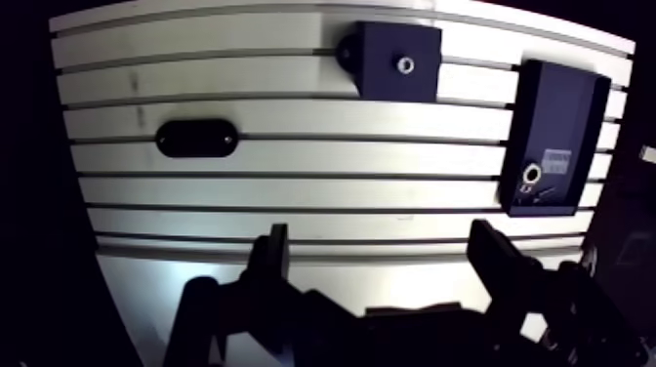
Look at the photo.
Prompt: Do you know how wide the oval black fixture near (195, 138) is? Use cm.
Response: Roughly 4.5 cm.

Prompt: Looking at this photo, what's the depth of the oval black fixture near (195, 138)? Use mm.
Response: 420 mm, roughly.

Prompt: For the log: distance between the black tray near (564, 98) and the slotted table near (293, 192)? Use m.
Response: Around 0.382 m.

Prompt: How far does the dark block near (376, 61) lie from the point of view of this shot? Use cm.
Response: About 32.8 cm.

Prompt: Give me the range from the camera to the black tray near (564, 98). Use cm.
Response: About 40.1 cm from the camera.

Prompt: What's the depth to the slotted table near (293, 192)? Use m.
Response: About 0.472 m.

